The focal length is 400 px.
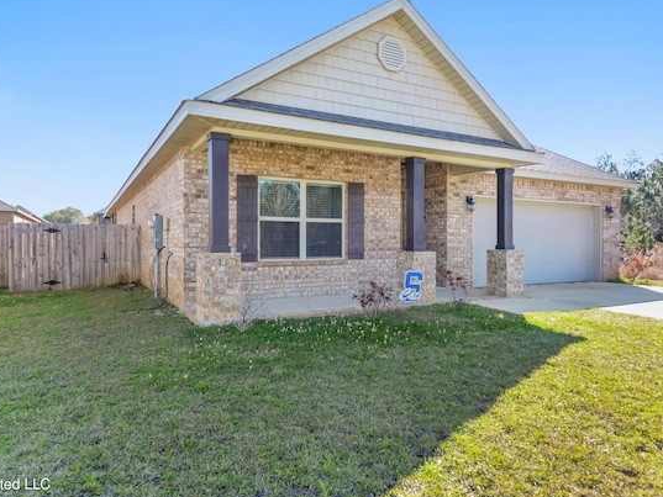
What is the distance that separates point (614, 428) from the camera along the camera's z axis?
306 cm

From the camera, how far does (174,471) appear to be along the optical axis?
253 cm

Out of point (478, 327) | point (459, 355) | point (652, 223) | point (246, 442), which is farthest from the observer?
point (652, 223)

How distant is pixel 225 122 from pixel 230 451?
483cm

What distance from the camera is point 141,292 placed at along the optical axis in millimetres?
10489

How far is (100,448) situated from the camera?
2788 millimetres

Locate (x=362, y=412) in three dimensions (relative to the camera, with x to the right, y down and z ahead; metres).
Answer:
(0.26, 1.38, 3.36)

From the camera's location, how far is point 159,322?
22.1ft

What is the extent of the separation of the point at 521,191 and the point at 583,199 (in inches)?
102

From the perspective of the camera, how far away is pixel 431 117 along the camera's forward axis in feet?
27.9

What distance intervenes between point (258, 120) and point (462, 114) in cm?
500

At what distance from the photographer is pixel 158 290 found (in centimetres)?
976

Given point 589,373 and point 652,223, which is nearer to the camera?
point 589,373

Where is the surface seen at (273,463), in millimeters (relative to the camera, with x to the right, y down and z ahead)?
(-379, 1403, 2627)

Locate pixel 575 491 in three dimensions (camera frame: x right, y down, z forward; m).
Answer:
(1.45, 1.44, 2.35)

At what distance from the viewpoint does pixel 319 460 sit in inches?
104

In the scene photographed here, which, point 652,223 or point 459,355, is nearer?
point 459,355

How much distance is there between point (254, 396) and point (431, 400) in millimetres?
1605

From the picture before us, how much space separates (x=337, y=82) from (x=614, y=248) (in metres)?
10.9

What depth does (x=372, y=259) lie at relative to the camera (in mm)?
9155

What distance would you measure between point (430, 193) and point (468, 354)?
6471mm

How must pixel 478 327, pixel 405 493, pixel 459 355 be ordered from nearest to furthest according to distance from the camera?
pixel 405 493 → pixel 459 355 → pixel 478 327

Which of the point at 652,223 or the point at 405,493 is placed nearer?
the point at 405,493
